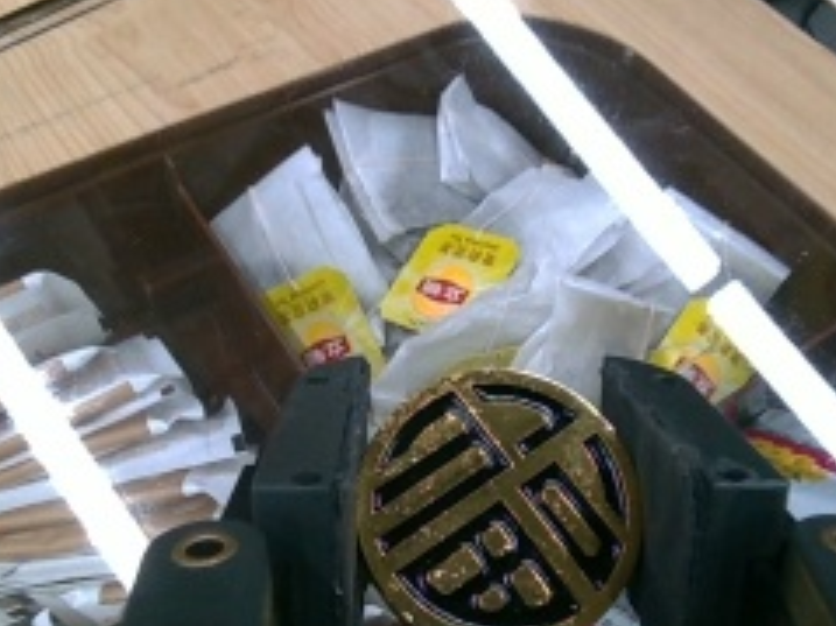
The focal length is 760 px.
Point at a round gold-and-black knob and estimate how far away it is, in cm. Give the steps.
Position in the image: (494, 515)
Edges: (366, 554), (630, 474)
Apparent size = √((630 - 366)² + (554 - 474)²) = 276 px
Physical size ≈ 3.0 cm
Depth = focal length × physical size / apparent size = 760 × 3.0 / 276 = 8.3 cm
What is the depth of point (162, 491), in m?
0.155
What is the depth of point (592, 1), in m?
0.332
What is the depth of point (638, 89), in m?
0.212
